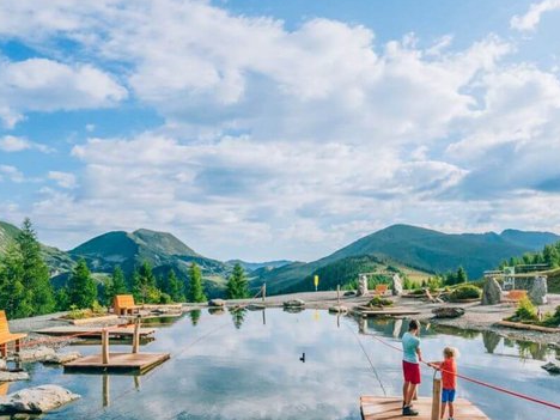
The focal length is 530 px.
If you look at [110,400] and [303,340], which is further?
[303,340]

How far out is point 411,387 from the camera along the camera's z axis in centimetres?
1269

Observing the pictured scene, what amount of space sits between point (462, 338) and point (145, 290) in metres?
39.8

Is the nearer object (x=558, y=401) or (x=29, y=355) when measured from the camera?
(x=558, y=401)

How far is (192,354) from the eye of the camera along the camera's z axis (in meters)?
23.1

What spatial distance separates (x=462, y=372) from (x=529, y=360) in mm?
4273

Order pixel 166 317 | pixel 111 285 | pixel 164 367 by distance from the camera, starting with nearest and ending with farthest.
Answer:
pixel 164 367
pixel 166 317
pixel 111 285

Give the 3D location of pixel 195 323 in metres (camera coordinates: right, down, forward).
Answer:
(-5.41, 7.73, 36.04)

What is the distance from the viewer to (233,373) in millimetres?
18880

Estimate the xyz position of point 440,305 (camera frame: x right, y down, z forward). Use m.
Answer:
(13.68, 8.16, 43.30)

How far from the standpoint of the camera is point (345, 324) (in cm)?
3440

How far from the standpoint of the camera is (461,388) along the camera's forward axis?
16070 mm

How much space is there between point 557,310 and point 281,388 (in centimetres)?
2066

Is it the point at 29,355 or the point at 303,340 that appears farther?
the point at 303,340

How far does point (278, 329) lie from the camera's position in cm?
3181

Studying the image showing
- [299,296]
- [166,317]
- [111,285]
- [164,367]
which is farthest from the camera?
[111,285]

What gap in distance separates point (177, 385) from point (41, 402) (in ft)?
13.4

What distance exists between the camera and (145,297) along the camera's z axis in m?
58.8

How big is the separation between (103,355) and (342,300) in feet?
113

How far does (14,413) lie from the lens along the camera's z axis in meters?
14.1

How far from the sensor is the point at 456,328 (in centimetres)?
3171

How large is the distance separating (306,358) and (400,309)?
21237mm

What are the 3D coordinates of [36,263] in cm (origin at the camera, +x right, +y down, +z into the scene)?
(-2641, 620, 6145)
